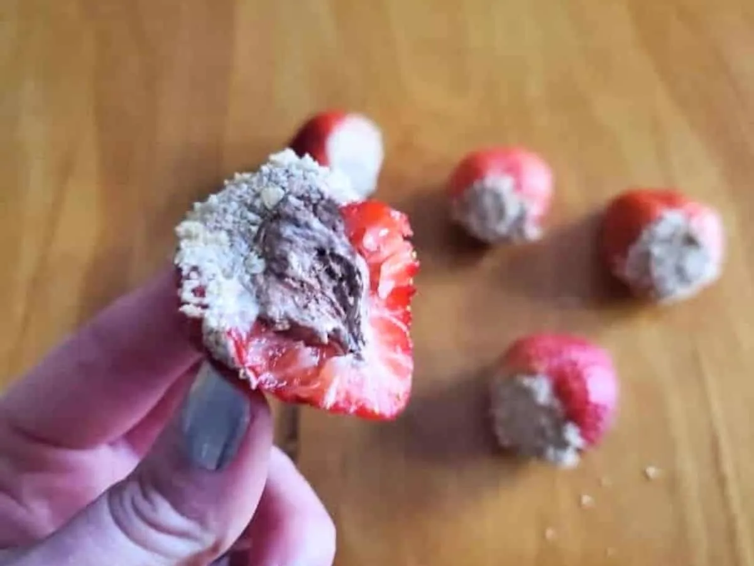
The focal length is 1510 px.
[request] Determine the physical width of the stuffed strawberry half at (304, 287).
[reply] It measures about 29 millimetres.
[request] is the chocolate filling at (310, 271) thinner than 30 millimetres across
[reply] Yes.
[request] how far the chocolate filling at (310, 271) from the stuffed strawberry half at (304, 287)
[reply] About 2 millimetres apart.
[request] What depth does the camera see the stuffed strawberry half at (304, 287) at?
[reply] Roughly 185 millimetres from the viewpoint.
[request] The chocolate filling at (310, 271) — depth?
[reply] That's 185 millimetres.
[request] how long the chocolate filling at (310, 271) is?
[reply] It's about 21 millimetres long.
